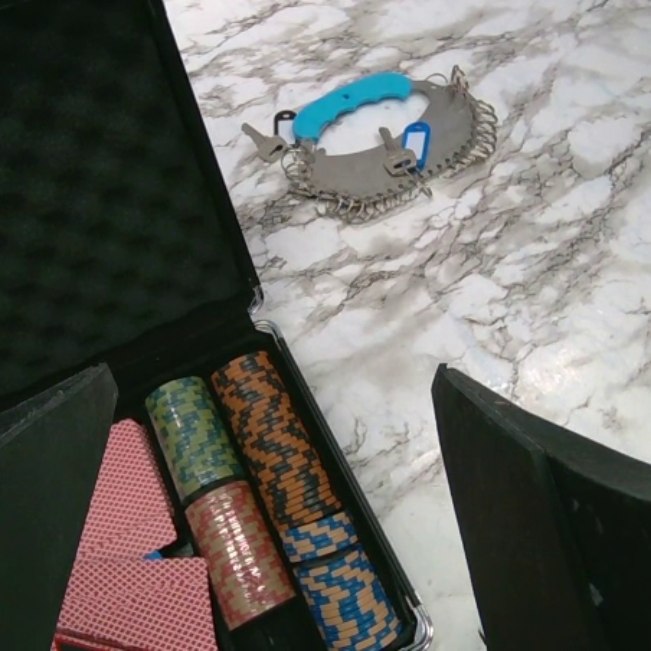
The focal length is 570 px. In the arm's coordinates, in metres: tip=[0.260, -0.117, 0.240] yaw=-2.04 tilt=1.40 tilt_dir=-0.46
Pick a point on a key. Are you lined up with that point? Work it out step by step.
Key: at (271, 147)
Spot straight below the gripper: (307, 511)
Offset right in the image ≈ -0.028 m
Offset up in the image ≈ 0.304 m
Image right, in the arm's axes = (cos(yaw), sin(yaw)) = (cos(-2.04), sin(-2.04)) = (-0.452, -0.892)
Image up, in the arm's axes = (-sin(yaw), cos(yaw)) = (0.892, -0.452)
Move = offset right × image right + offset up × image up = -0.028 × (-0.452, -0.892) + 0.304 × (0.892, -0.452) = (0.284, -0.112) m
Target = tip + move = (0.260, -0.117) + (0.284, -0.112) = (0.544, -0.229) m
Length of the move = √(0.284² + (-0.112)²) = 0.305 m
Lined up (within 0.02 m)? 0.305 ≥ 0.02, so no
